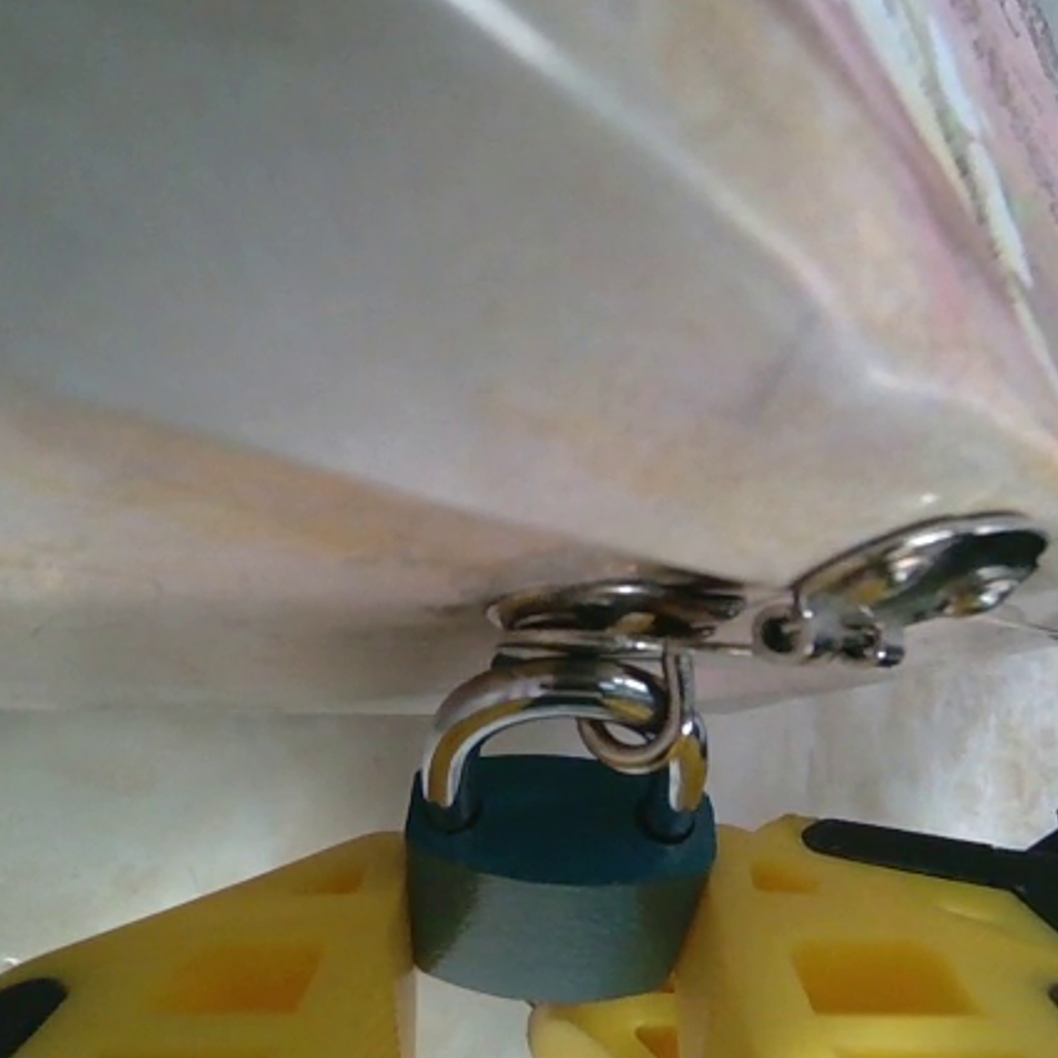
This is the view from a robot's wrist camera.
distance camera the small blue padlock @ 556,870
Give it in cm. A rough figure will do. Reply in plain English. The camera sees the small blue padlock @ 556,870 at a depth of 8 cm.
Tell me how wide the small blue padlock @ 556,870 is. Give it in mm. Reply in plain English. The real width of the small blue padlock @ 556,870 is roughly 26 mm.
